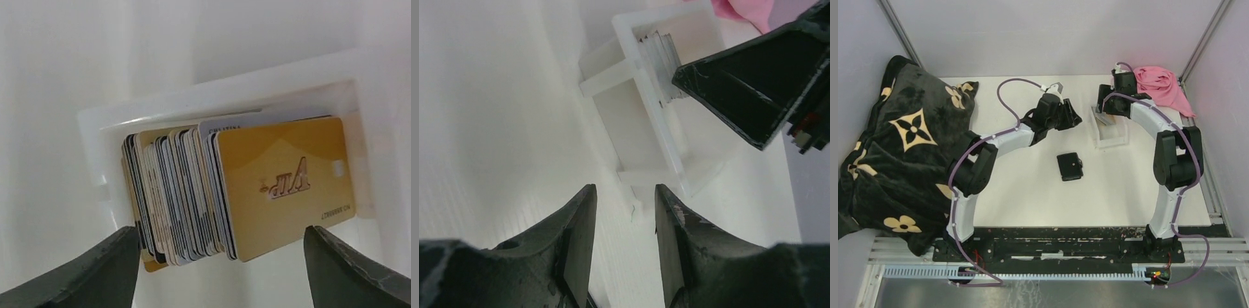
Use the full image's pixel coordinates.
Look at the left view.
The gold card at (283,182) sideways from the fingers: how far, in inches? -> 1.1 inches right, roughly.
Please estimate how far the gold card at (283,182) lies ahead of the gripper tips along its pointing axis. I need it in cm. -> Roughly 3.7 centimetres.
